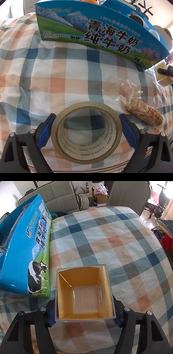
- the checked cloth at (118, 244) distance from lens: 17.0 centimeters
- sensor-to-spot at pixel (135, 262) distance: 15.2 centimeters
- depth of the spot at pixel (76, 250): 17.6 centimeters
